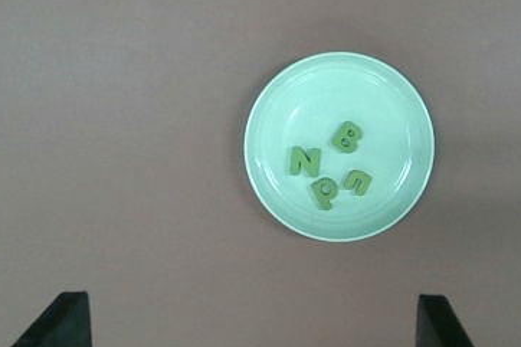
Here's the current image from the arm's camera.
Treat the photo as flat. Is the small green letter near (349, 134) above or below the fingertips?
above

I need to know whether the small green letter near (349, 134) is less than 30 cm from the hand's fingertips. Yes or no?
no

